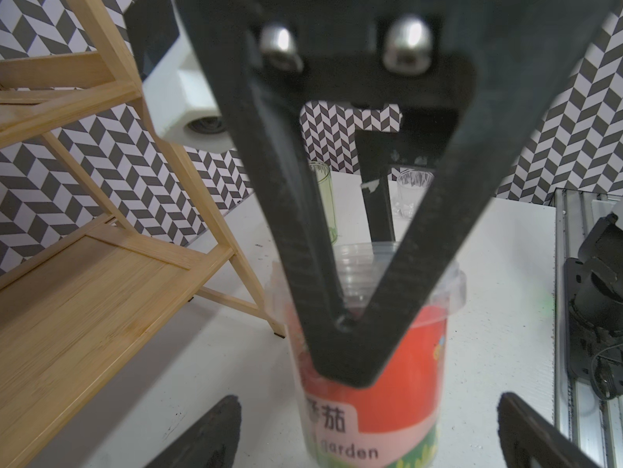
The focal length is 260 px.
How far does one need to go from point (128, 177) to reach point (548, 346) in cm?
74.3

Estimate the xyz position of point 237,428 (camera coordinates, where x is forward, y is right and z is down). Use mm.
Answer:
(93, -25, 63)

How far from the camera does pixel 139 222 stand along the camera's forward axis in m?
0.597

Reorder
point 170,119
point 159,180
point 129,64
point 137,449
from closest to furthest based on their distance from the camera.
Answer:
point 170,119
point 129,64
point 137,449
point 159,180

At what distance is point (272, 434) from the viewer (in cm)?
30.4

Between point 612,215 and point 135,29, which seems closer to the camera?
point 135,29

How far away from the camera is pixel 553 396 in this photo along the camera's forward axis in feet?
0.813

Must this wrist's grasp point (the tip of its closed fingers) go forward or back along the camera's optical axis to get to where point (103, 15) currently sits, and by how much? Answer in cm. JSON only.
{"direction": "forward", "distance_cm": 10.4}

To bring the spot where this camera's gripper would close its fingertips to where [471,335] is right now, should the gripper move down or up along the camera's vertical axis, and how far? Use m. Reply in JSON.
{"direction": "down", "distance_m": 0.074}

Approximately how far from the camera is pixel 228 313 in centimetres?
44.9

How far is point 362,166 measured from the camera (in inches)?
5.13

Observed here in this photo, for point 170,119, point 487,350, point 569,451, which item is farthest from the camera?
point 487,350

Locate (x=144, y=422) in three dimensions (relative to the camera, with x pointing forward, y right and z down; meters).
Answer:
(0.356, -0.206, 0.222)

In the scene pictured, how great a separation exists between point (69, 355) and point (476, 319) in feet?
1.419

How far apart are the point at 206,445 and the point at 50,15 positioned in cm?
62.6

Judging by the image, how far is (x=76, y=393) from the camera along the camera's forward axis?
20.2 centimetres

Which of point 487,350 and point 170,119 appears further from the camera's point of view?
point 487,350

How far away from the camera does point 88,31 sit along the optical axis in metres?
0.200

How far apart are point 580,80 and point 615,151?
14.2cm

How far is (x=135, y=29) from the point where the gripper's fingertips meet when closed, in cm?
14.9

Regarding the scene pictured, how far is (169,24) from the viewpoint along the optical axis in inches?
4.06

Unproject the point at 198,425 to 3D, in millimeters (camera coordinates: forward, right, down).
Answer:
(79, -32, 52)

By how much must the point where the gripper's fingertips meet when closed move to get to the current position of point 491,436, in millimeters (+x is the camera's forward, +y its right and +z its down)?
(151, 175, 148)

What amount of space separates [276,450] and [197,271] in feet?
0.671

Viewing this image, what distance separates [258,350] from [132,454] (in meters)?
0.166

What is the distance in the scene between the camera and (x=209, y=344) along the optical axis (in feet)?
1.363

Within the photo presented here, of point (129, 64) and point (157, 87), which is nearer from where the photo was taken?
point (157, 87)
